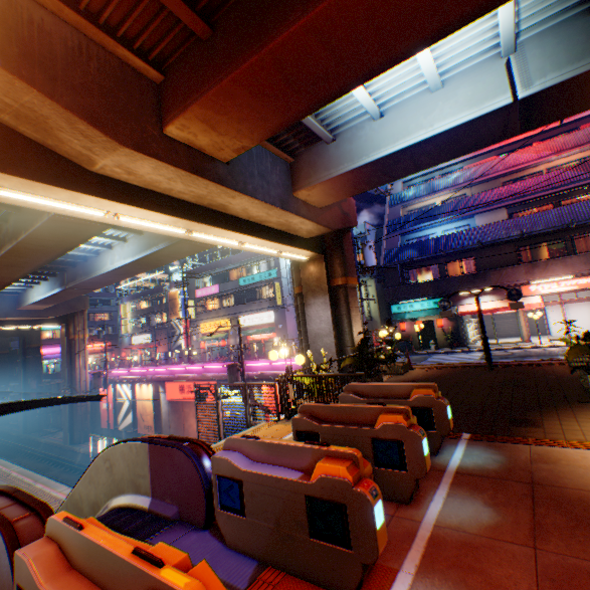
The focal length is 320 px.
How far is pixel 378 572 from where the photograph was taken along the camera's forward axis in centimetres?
322

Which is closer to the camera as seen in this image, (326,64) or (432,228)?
(326,64)

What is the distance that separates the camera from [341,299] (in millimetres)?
16224

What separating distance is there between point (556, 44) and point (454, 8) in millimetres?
4382

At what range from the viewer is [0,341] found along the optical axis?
5006 centimetres

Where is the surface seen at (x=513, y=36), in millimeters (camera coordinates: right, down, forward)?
(5265, -6242, 7741)

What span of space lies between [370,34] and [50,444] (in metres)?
46.7

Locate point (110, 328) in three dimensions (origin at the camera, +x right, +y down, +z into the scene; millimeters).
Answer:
(-39429, 7024, 68536)

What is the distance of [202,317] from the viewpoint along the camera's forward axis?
42.5 m

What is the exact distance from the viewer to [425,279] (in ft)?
89.1

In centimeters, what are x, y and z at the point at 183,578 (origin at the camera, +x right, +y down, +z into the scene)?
(-60, 151, 172)

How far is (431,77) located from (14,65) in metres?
9.37

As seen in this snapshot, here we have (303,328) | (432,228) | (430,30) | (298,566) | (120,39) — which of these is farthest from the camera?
(432,228)

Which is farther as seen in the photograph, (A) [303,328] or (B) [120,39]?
(A) [303,328]

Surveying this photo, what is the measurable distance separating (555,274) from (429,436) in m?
21.2

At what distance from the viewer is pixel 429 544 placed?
11.6 feet

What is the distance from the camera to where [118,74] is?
702cm

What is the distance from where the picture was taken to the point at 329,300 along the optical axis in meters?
16.2

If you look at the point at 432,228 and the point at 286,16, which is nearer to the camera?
the point at 286,16

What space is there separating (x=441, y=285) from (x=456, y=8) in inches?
844

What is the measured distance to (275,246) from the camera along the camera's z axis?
45.4ft

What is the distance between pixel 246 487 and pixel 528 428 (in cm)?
597

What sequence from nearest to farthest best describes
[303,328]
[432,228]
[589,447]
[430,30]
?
[589,447] < [430,30] < [303,328] < [432,228]
